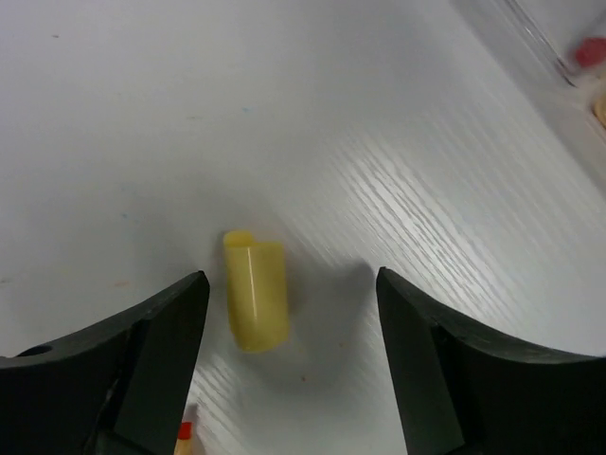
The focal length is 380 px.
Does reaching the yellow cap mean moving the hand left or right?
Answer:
left
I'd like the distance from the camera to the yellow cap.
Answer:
Roughly 14.0 centimetres from the viewpoint.
